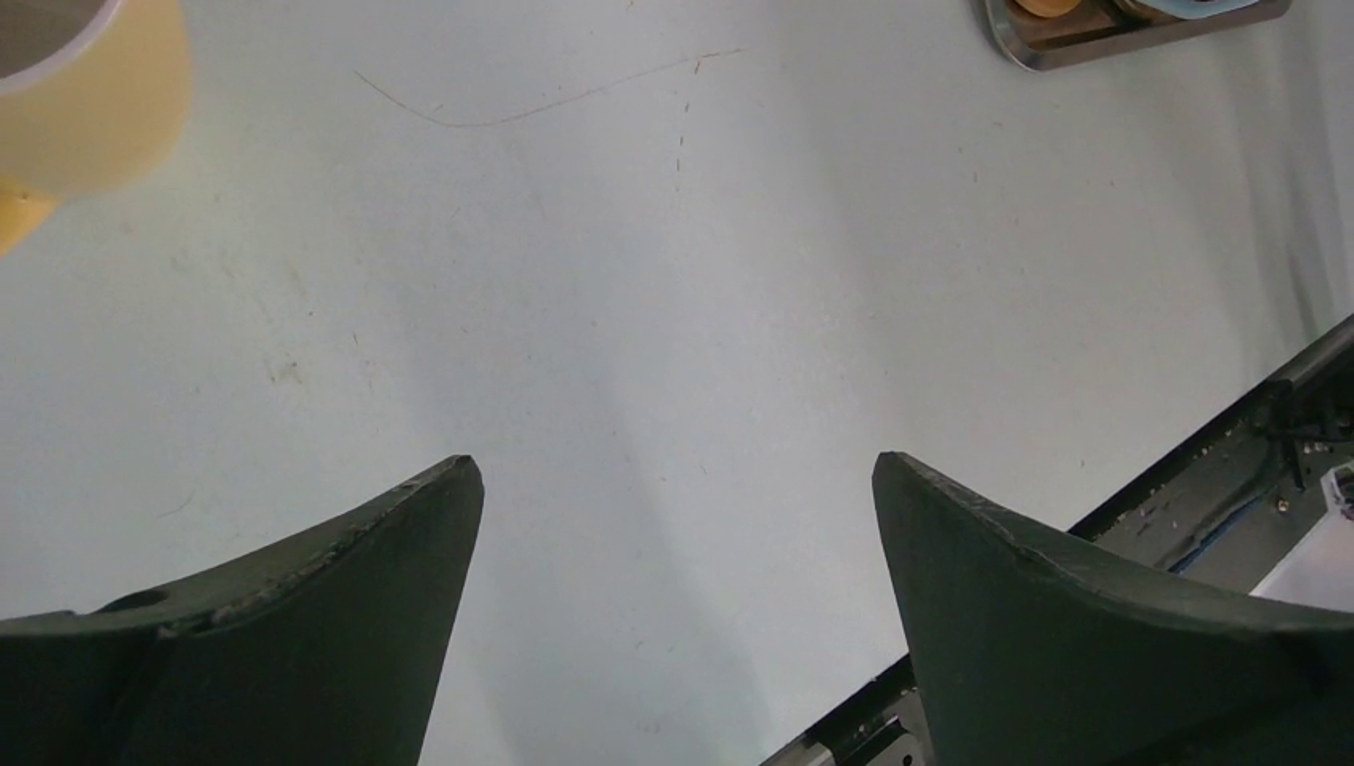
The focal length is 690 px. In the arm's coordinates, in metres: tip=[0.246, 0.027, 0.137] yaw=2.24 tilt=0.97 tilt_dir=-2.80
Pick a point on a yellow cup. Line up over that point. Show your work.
Yellow cup: at (96, 71)
Going straight down, the gripper lands at: (536, 441)
Error right in the picture ≈ -0.111 m
Error up in the picture ≈ 0.082 m
Picture right, in the arm's axes = (cos(yaw), sin(yaw)) = (cos(2.24), sin(2.24)) = (-0.620, 0.784)
Picture up, in the arm's axes = (-sin(yaw), cos(yaw)) = (-0.784, -0.620)
Move = error right · picture right + error up · picture up = -0.111 · (-0.620, 0.784) + 0.082 · (-0.784, -0.620) = (0.005, -0.138) m
New position = tip + move = (0.246, 0.027) + (0.005, -0.138) = (0.251, -0.111) m
Distance to move = √(0.005² + (-0.138)²) = 0.138 m
Already lined up (within 0.02 m)? 0.138 ≥ 0.02, so no
